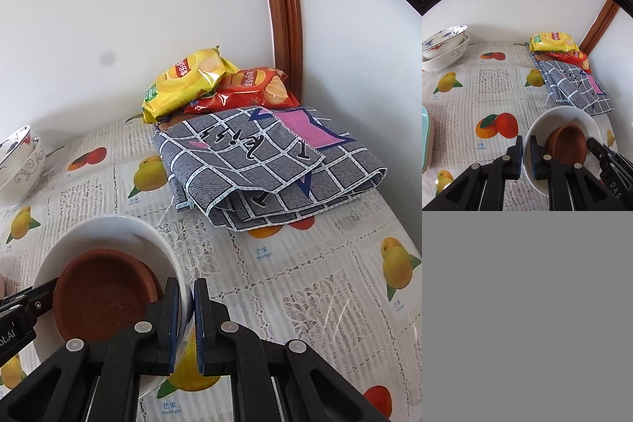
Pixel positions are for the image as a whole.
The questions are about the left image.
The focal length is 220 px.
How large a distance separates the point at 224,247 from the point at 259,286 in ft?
0.175

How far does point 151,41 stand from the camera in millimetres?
351

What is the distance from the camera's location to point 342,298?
17.4 cm

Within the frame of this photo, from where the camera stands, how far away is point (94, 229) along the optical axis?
0.129m

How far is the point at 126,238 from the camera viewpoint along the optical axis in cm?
12.9

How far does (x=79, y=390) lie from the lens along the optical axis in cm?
4.2

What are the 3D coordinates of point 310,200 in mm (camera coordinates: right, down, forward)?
(111, -13, 228)

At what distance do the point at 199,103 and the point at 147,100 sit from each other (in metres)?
0.092

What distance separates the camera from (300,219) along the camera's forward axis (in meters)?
0.233

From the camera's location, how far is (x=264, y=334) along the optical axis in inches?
6.53

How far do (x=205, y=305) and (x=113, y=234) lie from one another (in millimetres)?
77

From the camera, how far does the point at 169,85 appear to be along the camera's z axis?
13.18 inches

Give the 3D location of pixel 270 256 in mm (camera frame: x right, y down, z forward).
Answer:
(61, 45, 211)

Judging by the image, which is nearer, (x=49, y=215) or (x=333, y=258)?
(x=333, y=258)

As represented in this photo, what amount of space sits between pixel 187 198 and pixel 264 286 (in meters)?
0.121

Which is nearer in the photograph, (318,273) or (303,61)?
(318,273)

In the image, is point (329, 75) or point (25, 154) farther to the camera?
point (329, 75)

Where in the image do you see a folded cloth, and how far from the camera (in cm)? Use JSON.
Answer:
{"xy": [271, 167], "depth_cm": 25.0}
